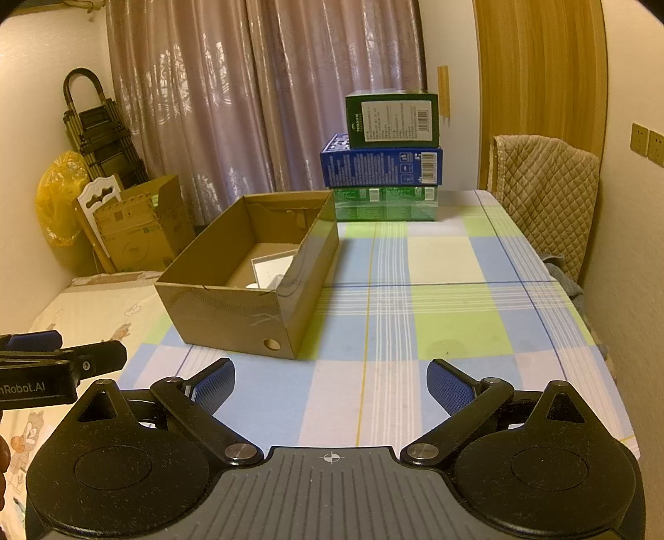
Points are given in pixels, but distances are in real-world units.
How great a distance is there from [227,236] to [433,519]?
63.8cm

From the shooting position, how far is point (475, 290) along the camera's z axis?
515mm

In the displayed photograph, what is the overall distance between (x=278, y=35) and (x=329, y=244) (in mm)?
1372

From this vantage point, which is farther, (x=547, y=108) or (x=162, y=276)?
(x=547, y=108)

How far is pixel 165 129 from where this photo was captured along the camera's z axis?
1551 millimetres

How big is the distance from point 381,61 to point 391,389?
1.55m

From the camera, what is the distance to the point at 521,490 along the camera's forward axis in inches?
1.56

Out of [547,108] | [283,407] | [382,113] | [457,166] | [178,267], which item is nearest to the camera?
[283,407]

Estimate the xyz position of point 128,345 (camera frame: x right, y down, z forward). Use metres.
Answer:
(-0.691, 0.197, 0.882)

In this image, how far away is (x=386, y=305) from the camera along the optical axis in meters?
0.52

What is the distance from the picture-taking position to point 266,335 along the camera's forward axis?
419 millimetres

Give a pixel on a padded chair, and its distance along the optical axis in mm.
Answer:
[548, 191], 749 mm

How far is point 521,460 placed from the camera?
0.05 m

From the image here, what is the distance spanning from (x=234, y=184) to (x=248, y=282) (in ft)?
4.61

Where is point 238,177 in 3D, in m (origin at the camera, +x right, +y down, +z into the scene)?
(-0.570, -0.670, 1.757)

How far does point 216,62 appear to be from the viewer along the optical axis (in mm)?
1295

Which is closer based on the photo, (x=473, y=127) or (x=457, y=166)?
(x=473, y=127)

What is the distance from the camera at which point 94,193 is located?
1.18 metres
